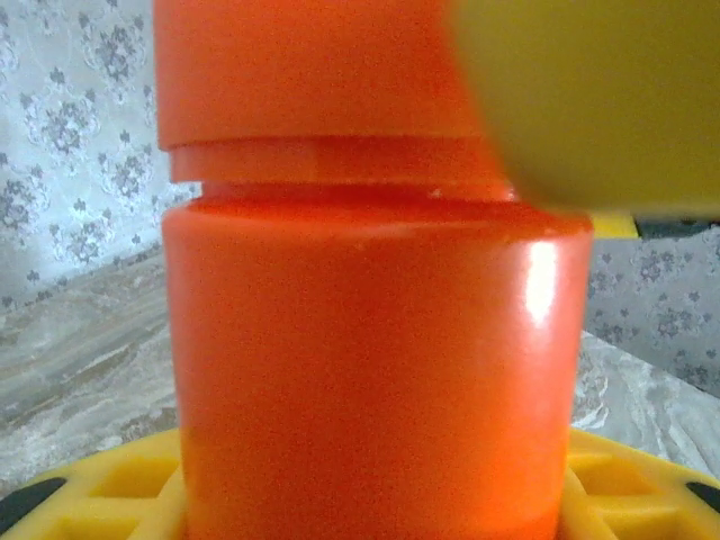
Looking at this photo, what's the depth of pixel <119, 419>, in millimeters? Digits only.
364

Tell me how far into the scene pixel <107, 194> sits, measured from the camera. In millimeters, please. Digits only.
484

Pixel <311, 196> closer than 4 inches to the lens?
Yes

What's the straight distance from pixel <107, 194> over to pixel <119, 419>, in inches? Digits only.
10.0

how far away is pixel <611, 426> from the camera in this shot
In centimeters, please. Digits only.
46.9

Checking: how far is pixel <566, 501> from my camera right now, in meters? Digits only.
0.059

